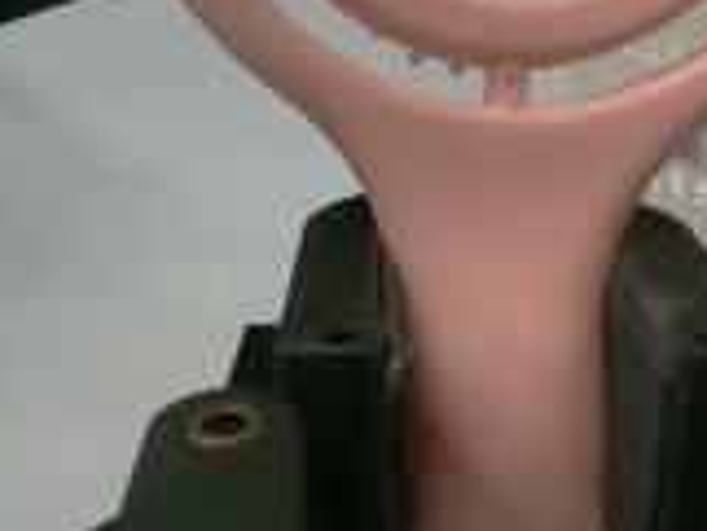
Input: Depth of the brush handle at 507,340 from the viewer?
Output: 0.08 metres.
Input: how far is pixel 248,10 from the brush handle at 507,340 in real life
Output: roughly 0.04 metres
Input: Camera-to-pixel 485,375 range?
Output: Maybe 0.08 metres.
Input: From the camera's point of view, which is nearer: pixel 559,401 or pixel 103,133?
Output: Pixel 559,401 is nearer the lens.
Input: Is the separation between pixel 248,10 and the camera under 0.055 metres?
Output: No
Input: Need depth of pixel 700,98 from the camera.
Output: That's 0.08 metres.
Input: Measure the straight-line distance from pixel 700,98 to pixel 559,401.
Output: 0.03 metres or so.
